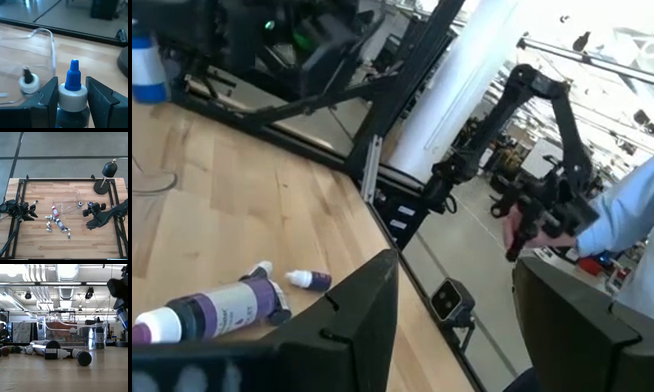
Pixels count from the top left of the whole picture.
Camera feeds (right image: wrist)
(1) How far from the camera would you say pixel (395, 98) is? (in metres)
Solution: About 0.811 meters.
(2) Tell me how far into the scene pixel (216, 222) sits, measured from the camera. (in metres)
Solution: 0.442 meters, roughly.
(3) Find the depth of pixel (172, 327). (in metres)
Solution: About 0.250 meters.
